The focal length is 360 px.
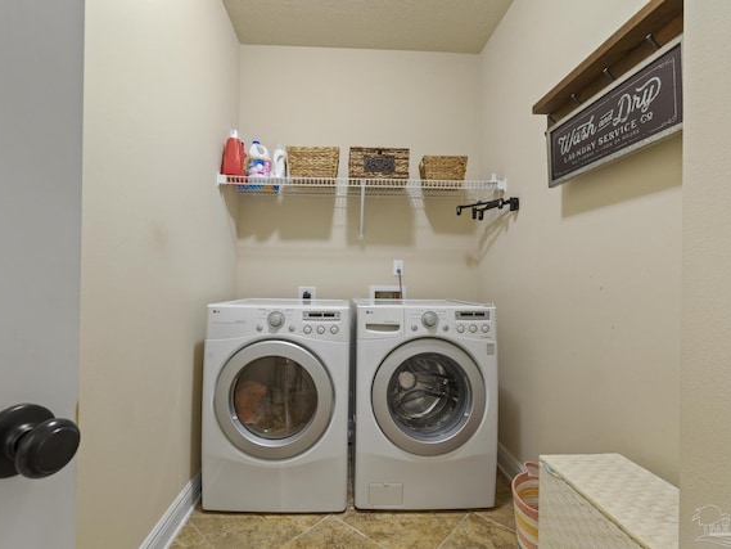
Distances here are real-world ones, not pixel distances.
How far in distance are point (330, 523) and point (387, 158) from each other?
1.86 metres

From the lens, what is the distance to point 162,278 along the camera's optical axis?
4.34 feet

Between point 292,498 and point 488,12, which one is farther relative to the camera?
point 488,12

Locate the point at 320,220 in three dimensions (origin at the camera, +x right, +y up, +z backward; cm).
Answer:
(-30, 36, -237)

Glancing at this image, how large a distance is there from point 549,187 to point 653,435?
959mm

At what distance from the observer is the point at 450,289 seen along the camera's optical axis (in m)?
2.43

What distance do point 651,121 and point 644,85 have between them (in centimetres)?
11

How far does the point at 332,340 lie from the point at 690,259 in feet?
4.16

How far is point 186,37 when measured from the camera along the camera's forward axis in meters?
1.52

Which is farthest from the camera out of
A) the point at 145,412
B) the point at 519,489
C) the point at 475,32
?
the point at 475,32

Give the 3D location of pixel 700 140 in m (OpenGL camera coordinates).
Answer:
(0.49, 0.19, -0.54)

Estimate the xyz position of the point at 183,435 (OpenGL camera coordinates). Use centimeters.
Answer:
(-79, -69, -151)

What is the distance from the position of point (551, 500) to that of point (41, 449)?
1.20 meters

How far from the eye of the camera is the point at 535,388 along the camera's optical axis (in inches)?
66.7

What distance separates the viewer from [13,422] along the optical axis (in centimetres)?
32

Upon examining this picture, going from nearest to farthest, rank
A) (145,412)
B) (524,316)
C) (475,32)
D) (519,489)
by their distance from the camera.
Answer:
(145,412) → (519,489) → (524,316) → (475,32)

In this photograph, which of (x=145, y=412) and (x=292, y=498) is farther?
(x=292, y=498)

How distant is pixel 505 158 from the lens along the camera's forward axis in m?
2.05

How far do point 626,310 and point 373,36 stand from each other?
6.91 ft

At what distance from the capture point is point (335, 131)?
238cm

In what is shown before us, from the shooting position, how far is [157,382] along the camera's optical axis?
4.25ft

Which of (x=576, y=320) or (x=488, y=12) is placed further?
(x=488, y=12)

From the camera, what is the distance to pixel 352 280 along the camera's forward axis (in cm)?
238
